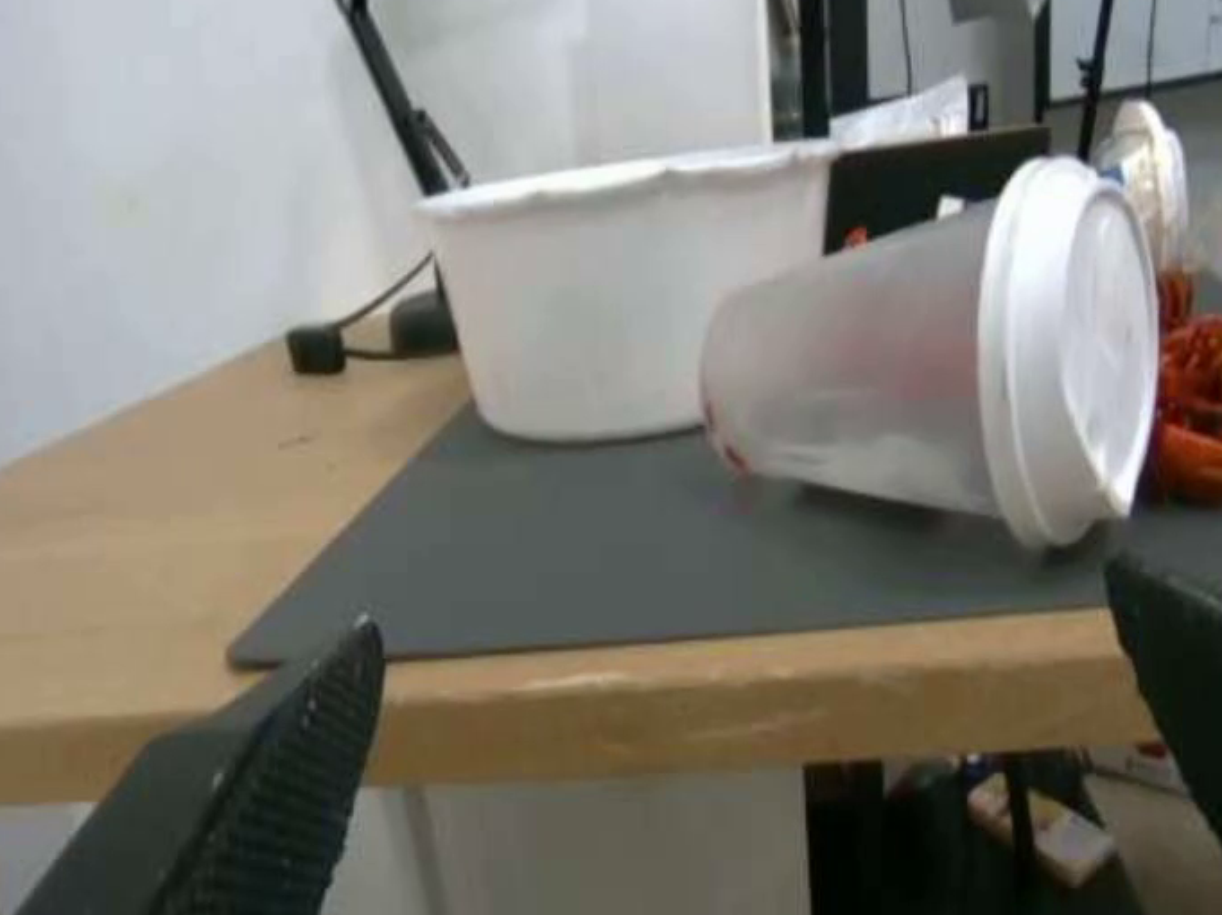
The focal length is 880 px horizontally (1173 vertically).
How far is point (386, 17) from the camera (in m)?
0.807
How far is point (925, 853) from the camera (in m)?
1.271
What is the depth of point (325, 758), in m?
0.100
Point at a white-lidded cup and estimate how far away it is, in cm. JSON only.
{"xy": [935, 359], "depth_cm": 25.5}
